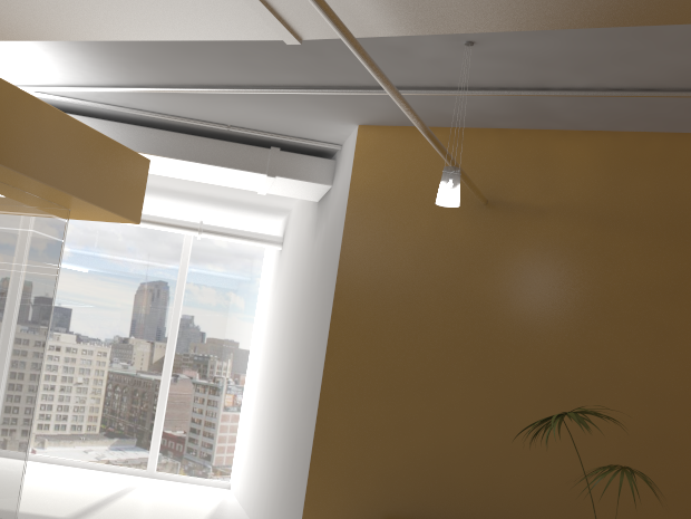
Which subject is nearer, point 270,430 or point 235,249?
point 270,430

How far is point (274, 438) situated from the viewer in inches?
486

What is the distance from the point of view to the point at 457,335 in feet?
30.3

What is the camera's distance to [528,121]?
915 centimetres

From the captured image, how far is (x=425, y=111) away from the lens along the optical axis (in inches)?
364

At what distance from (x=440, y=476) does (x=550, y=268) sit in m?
2.12

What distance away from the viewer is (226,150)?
35.6 ft

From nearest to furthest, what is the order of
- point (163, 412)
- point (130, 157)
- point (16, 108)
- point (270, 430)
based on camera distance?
1. point (16, 108)
2. point (130, 157)
3. point (270, 430)
4. point (163, 412)

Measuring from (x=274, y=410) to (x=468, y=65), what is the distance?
6257 millimetres

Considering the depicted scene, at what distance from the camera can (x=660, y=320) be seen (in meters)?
8.70

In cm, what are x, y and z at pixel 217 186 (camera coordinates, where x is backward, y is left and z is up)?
(-1385, 180, 102)

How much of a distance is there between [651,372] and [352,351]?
2.68 metres

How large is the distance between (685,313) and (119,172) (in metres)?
5.44

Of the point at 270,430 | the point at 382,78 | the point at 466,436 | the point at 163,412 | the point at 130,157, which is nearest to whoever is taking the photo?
the point at 382,78

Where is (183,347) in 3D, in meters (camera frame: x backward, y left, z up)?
(-17.30, 2.87, -1.56)

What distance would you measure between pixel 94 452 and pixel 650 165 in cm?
1131

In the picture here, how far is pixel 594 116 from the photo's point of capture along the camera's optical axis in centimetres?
880

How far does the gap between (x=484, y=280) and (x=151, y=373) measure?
9352 millimetres

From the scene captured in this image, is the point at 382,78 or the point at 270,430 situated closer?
the point at 382,78

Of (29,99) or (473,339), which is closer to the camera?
(29,99)

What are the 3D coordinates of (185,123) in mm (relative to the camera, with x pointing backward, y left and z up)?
(-10727, 1745, 1484)

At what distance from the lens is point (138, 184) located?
33.4 feet

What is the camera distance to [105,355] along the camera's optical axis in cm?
1703
